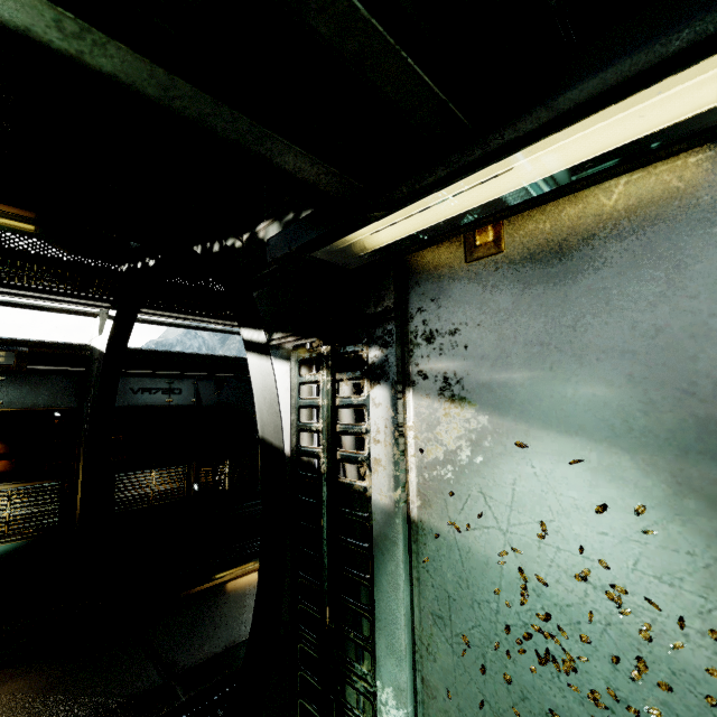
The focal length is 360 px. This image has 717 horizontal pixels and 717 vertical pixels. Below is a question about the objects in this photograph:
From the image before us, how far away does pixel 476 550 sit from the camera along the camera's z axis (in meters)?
1.19

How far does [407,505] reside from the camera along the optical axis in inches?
54.9

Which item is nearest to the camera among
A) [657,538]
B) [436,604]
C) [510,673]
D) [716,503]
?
[716,503]

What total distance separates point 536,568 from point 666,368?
0.66 meters

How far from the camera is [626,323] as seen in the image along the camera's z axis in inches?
37.2

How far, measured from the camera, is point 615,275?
38.2 inches

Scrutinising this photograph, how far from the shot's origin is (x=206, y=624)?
4125mm

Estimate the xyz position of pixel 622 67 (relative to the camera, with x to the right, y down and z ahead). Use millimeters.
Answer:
(493, -544, 670)

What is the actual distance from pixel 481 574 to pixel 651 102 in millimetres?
1360

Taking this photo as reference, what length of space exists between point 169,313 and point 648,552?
259 inches

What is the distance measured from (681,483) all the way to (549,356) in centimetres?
42

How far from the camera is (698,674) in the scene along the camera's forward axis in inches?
31.8

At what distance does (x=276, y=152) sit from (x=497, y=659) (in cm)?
162

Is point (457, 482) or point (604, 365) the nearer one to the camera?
point (604, 365)

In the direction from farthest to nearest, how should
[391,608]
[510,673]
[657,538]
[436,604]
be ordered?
[391,608] → [436,604] → [510,673] → [657,538]

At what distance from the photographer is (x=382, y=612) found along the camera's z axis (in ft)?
4.61

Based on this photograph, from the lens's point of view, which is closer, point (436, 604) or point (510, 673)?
point (510, 673)

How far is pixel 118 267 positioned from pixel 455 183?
18.3ft

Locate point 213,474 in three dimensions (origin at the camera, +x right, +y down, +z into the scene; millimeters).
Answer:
(-3285, 2625, 8117)

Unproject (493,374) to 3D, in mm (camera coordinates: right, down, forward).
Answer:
(448, 54, 1188)

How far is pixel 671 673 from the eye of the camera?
838 mm

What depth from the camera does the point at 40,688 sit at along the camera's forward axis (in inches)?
127

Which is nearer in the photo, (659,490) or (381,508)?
(659,490)
